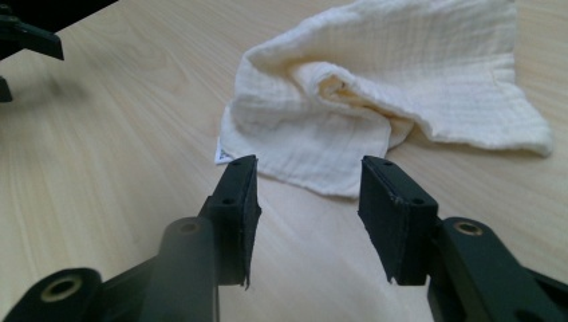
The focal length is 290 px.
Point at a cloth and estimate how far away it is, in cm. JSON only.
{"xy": [381, 101], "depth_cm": 19.1}
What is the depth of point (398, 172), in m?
0.090
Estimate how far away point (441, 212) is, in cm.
16.6
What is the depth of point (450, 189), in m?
0.173
